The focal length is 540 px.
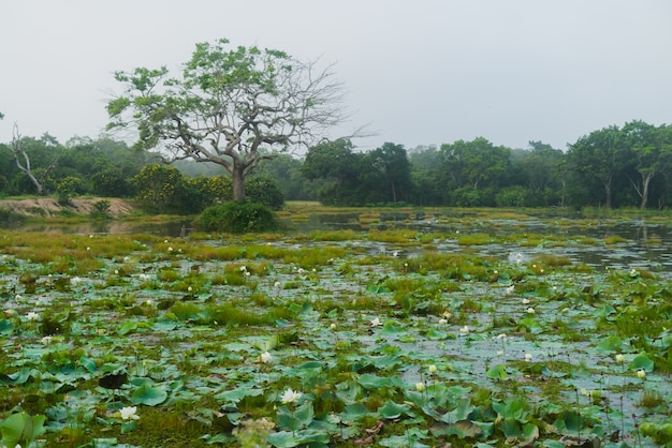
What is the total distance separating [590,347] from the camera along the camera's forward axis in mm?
5711

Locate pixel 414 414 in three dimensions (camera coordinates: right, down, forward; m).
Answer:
(0.55, 1.34, 3.79)

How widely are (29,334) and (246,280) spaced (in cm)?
485

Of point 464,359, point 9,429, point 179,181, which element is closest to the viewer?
point 9,429

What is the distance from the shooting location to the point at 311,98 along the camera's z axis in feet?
94.7

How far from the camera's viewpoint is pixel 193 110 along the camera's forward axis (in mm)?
28812

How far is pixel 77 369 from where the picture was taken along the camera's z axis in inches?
185

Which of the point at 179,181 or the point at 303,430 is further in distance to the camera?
the point at 179,181

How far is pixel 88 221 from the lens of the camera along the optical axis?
37438 mm

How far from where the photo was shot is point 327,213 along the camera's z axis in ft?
170

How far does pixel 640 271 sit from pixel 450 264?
385 cm

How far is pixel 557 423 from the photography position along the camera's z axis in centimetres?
356

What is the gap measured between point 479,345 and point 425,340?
591 mm

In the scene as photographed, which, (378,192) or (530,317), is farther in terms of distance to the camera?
(378,192)

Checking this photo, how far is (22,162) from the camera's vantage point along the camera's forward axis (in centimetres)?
5181

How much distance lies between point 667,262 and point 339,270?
8619 millimetres

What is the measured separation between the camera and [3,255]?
46.0 ft

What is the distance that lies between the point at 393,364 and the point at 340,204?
2547 inches

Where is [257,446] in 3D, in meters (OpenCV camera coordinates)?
(-0.30, 0.86, 2.08)

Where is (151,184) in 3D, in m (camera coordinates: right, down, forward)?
(-15.28, -3.25, 44.75)

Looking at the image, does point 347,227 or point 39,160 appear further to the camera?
point 39,160

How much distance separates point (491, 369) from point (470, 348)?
1.06 metres

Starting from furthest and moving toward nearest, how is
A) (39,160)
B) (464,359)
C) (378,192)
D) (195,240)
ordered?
(378,192) → (39,160) → (195,240) → (464,359)
